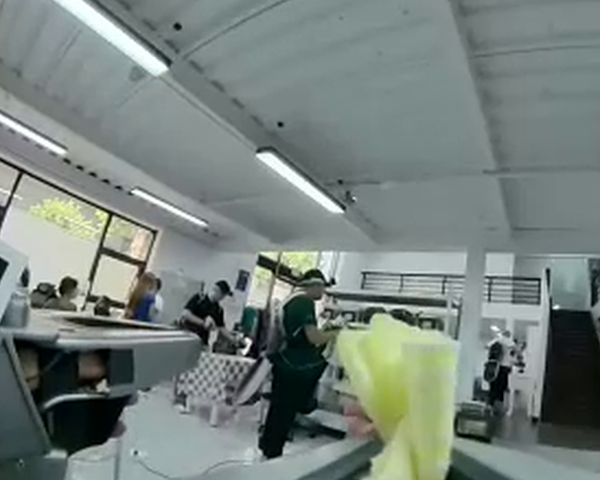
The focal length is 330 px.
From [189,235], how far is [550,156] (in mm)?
5859

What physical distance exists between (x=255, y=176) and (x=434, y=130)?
2.172 metres

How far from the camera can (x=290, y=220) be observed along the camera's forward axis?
196.57 inches

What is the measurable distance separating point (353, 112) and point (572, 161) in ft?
6.105

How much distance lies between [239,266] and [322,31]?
5.486 meters

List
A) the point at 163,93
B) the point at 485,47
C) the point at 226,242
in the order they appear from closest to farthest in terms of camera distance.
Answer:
the point at 485,47, the point at 163,93, the point at 226,242

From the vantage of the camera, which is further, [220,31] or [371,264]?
[371,264]

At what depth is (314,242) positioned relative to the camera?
529.1 centimetres

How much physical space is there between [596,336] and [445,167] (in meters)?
5.488

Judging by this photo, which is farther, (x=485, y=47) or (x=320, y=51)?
(x=320, y=51)

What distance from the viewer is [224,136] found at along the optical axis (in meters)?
3.313

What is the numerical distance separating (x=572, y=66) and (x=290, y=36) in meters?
1.750

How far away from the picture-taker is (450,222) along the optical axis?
379.6 centimetres

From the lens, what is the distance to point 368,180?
11.211ft

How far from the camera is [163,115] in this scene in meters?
3.206

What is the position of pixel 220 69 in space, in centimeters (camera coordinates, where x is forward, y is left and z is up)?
(251.0, 65.3, 128.5)

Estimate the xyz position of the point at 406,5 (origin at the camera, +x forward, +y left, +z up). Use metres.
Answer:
(1.571, -0.489, 1.299)

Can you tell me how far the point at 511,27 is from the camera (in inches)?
55.24

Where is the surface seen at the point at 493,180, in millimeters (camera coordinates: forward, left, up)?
(2453, -1593, 543)

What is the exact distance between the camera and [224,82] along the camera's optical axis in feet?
8.650

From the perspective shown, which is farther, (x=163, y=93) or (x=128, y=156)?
(x=128, y=156)

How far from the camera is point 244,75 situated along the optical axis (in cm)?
251.5

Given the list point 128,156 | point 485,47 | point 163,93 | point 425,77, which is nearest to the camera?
point 485,47
